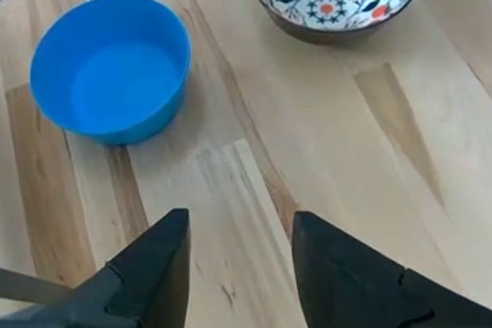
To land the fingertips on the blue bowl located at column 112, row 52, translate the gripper 0.094 m left, 0.010 m up and 0.293 m forward.
